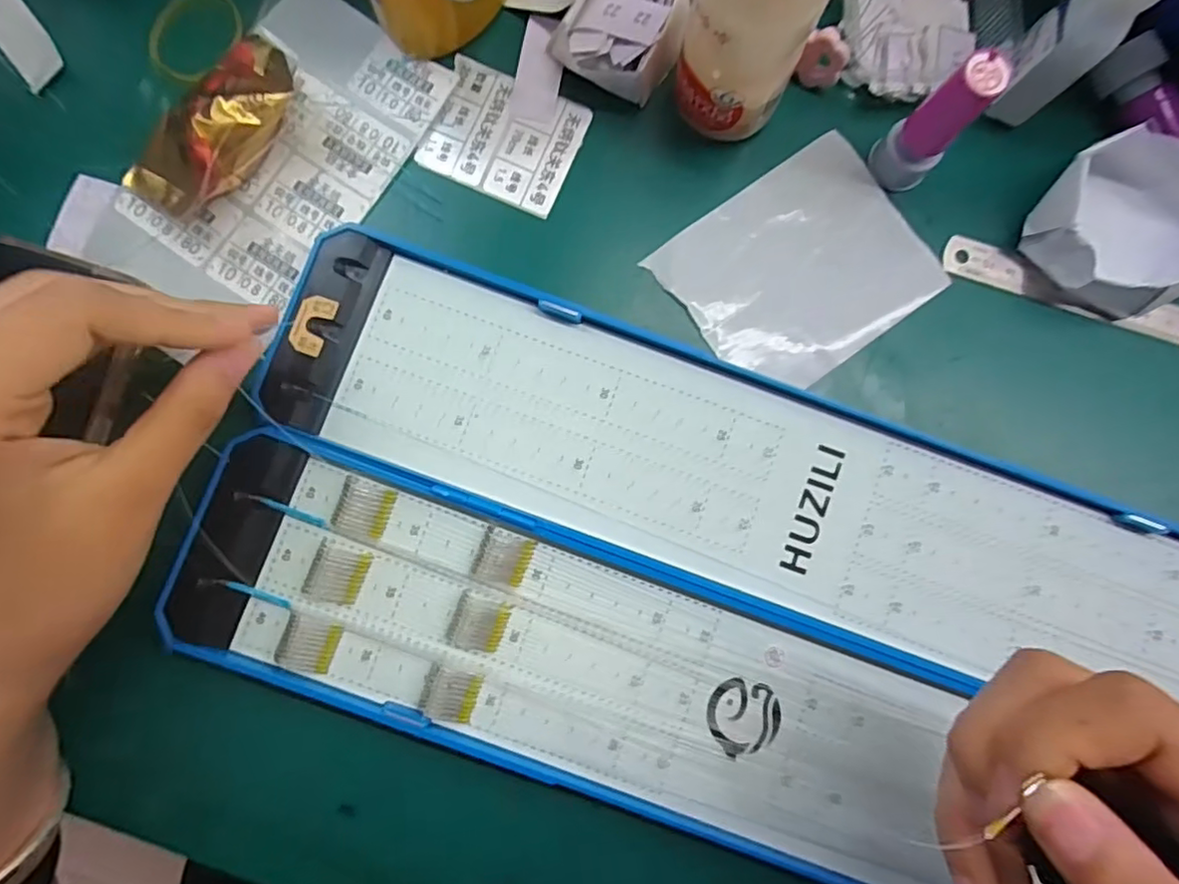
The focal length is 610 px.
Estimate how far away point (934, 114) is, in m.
0.224
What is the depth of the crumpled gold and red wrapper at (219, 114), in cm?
24.2
